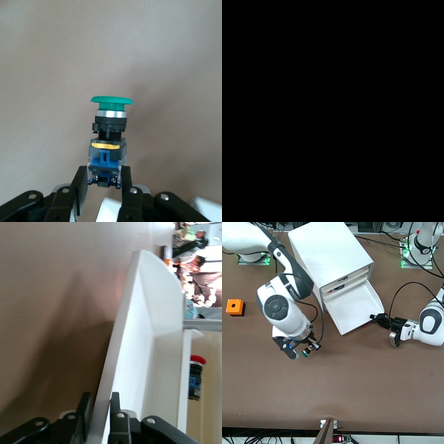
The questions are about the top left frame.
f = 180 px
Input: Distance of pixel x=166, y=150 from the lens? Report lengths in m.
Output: 0.367
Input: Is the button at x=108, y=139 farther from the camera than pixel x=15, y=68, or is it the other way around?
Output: pixel x=15, y=68
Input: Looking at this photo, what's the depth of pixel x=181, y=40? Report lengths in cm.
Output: 31.5
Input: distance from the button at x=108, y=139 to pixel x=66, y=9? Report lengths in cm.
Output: 29.0
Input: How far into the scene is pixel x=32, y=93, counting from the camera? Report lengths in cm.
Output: 38.3
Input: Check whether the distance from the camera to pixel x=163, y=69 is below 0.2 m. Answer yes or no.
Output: No
